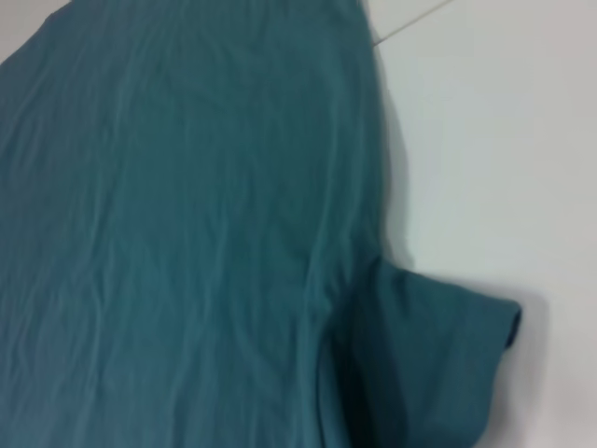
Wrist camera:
In this picture, how far from the camera is the surface at [556, 341]?
23.5 cm
How far does the camera sit from the surface at [450, 264]?
27.3 cm
distance from camera to the surface at [371, 358]?
27.8 cm
So how far is the surface at [371, 358] from the surface at [450, 264]?
6.0 cm
Depth reading at the surface at [548, 76]?
27.9 cm
